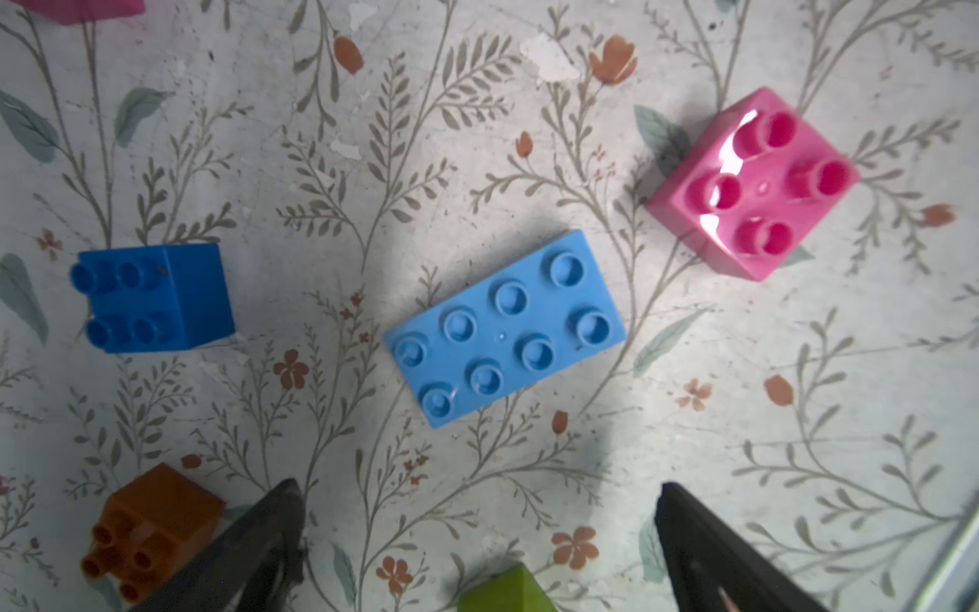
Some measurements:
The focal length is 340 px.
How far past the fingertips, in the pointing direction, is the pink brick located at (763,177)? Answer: ~2.5 cm
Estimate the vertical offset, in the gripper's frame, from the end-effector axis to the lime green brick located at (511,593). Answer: down: 5.6 cm
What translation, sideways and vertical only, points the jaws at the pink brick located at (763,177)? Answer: right: 6.6 cm and up: 7.7 cm
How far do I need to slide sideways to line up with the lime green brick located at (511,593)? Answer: right: 0.8 cm
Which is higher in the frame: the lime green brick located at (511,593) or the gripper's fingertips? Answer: the gripper's fingertips
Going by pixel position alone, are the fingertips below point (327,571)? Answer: no
